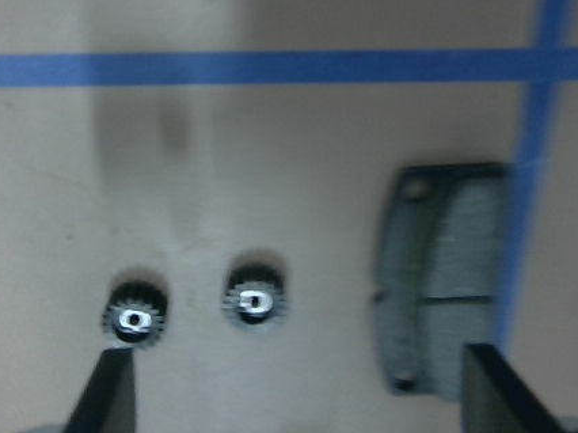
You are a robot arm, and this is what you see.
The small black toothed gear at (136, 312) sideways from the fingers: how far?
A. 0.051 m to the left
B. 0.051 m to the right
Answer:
A
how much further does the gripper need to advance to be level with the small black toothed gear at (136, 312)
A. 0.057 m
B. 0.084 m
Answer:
A
